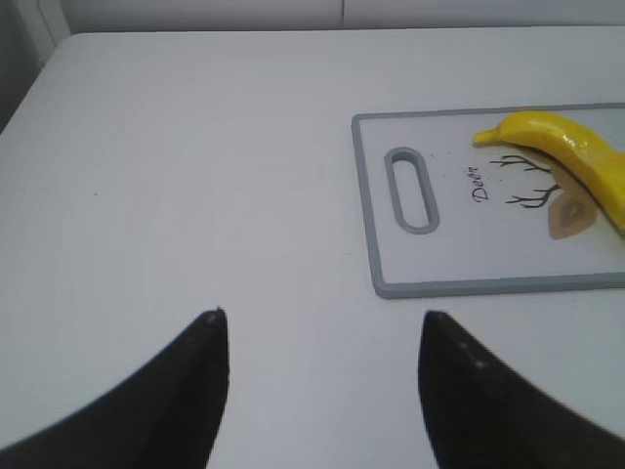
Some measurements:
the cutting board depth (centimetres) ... 43
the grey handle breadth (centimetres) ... 4
